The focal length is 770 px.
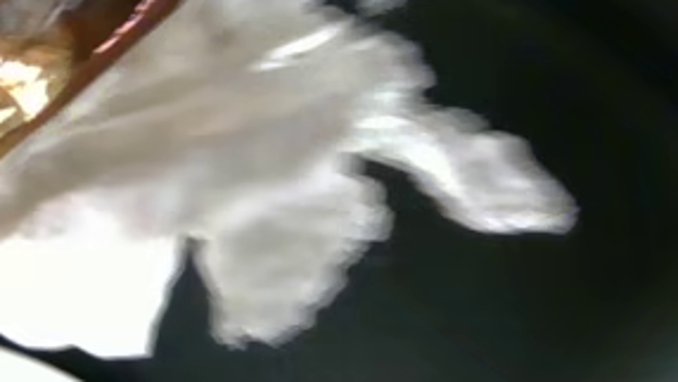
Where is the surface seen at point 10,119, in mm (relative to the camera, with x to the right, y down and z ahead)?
(-62, -14, 140)

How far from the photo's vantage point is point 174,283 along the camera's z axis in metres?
0.187

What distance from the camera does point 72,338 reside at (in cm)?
17.9

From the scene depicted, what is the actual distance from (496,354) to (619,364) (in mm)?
36

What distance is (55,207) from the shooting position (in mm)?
176

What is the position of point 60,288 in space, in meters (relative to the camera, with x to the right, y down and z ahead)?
(-0.067, 0.023, 0.177)

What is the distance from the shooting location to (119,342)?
182mm

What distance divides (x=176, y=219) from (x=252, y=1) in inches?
2.20

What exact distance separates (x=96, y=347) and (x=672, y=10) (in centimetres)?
17.3

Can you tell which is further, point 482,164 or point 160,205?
point 482,164

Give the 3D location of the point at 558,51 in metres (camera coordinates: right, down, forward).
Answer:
(0.055, -0.036, 0.214)

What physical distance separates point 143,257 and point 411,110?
77 mm

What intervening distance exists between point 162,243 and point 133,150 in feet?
0.077

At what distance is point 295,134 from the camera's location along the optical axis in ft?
0.637

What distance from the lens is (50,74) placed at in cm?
14.0

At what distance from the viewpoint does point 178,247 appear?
7.34 inches

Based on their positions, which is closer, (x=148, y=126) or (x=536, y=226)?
(x=148, y=126)

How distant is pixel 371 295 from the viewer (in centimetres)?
20.1

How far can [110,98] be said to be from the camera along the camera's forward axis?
0.181 meters

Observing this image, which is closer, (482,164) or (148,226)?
(148,226)
